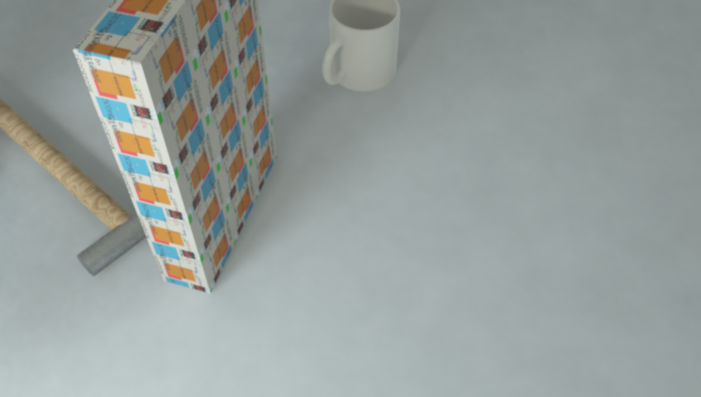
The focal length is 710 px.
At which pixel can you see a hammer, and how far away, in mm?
(80, 188), 735 mm

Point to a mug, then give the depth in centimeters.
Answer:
(362, 49), 80.8 centimeters

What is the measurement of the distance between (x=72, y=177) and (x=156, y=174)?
23.8cm

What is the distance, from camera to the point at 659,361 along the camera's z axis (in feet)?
2.111

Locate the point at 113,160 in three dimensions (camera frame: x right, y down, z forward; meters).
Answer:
(-0.264, -0.042, 0.790)

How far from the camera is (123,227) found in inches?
27.62

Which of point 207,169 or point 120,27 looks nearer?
point 120,27

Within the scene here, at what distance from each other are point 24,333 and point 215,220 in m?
0.208

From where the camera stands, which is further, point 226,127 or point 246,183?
point 246,183

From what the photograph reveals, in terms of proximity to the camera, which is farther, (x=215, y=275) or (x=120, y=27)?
(x=215, y=275)

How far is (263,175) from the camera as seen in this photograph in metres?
0.761

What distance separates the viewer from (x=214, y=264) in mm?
677

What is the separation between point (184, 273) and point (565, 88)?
505mm

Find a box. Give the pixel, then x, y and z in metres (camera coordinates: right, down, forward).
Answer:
(184, 122), at (-0.126, -0.058, 0.540)

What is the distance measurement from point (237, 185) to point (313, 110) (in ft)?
0.617

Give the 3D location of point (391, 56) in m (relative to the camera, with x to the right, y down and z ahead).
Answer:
(0.048, -0.167, 0.837)

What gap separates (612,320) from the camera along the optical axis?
66.9 cm

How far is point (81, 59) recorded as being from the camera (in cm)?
47.0

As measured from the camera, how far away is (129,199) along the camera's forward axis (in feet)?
2.483

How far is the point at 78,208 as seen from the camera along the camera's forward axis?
2.458 feet
